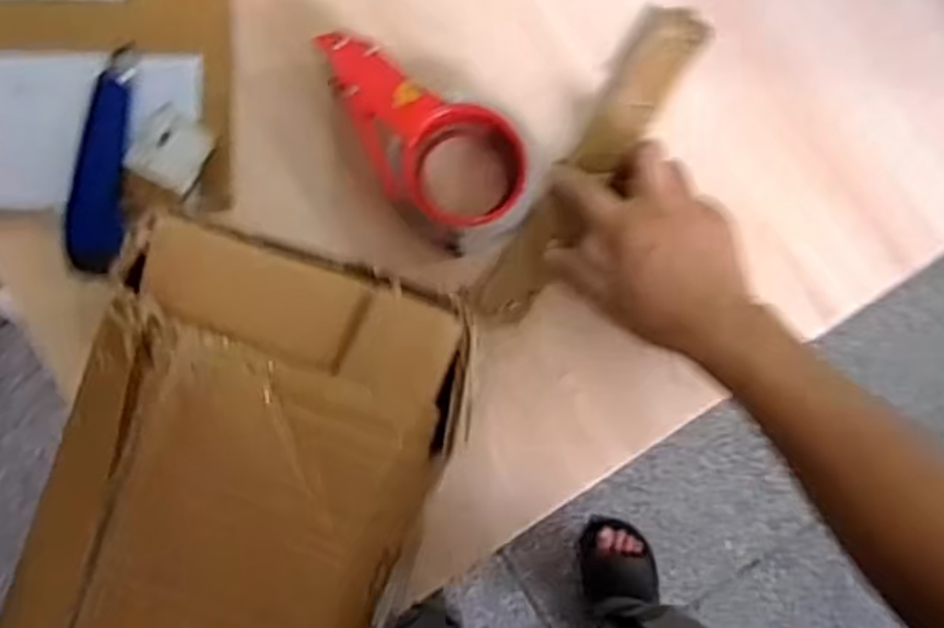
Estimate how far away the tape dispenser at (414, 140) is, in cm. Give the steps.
Edge pixels: (322, 33), (512, 222)
Real size across the view ≈ 17.9 cm
Apparent size = sqrt((512 - 322)^2 + (222 - 33)^2) = 268 px
Focal length ≈ 880 px
Depth = focal length * real size / apparent size = 880 * 17.9 / 268 = 58.8 cm
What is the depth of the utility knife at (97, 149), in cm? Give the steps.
Edge pixels: (116, 50), (101, 276)
Real size across the view ≈ 15.1 cm
Apparent size = sqrt((116 - 101)^2 + (276 - 50)^2) = 226 px
Depth = focal length * real size / apparent size = 880 * 15.1 / 226 = 58.8 cm
